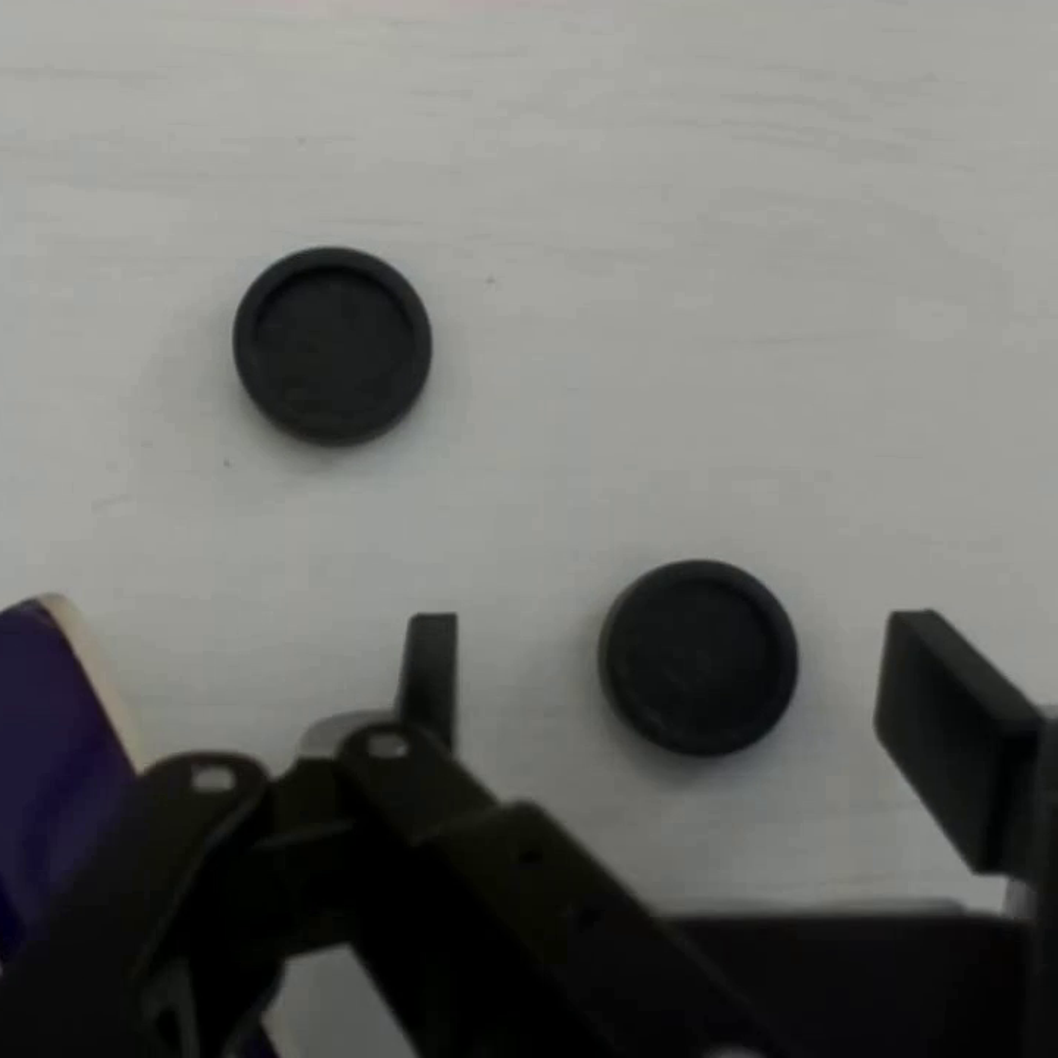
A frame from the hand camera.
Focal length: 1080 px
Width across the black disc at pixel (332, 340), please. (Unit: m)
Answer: 0.030m
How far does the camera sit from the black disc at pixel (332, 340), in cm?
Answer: 17.1cm
